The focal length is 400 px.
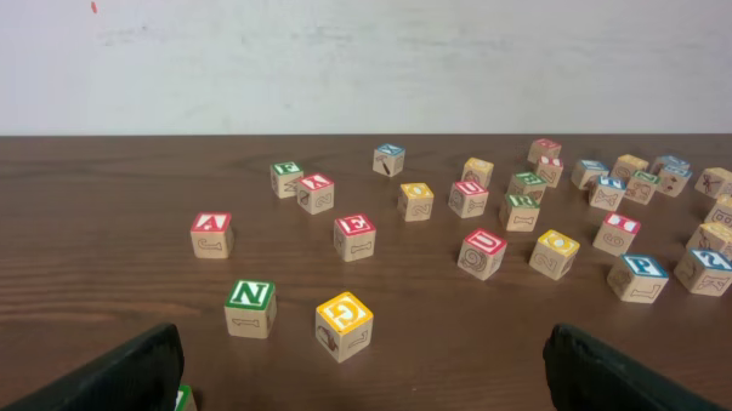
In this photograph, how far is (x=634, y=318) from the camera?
0.33 metres

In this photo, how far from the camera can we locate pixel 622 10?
1.961ft

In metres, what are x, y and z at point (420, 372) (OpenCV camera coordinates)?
(0.038, 0.116, 0.273)

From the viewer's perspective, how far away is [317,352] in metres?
0.28

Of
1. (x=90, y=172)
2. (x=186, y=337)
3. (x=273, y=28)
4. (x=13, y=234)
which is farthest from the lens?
(x=273, y=28)

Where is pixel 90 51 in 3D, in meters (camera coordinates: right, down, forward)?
(-0.363, -0.203, 0.510)

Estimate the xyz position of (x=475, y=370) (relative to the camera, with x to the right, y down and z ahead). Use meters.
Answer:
(0.077, 0.117, 0.278)

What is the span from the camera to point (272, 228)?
1.311ft

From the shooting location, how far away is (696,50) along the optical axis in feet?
2.15

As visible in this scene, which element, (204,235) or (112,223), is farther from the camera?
(112,223)

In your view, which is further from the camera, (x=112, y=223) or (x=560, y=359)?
(x=112, y=223)

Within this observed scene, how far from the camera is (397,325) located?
30.6 cm

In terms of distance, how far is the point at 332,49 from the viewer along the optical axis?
1.829 ft

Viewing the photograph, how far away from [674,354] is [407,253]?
22.2 cm

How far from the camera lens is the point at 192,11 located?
0.51m

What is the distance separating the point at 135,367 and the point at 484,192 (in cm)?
39.7

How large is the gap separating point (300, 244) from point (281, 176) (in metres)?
0.09

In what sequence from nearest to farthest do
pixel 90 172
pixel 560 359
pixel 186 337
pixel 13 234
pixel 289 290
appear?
pixel 560 359 < pixel 186 337 < pixel 289 290 < pixel 13 234 < pixel 90 172

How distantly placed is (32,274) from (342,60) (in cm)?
43.8

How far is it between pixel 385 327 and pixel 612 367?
0.24 metres

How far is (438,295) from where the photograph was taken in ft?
1.11

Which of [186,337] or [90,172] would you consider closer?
[186,337]

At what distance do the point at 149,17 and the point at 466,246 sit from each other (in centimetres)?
48.6
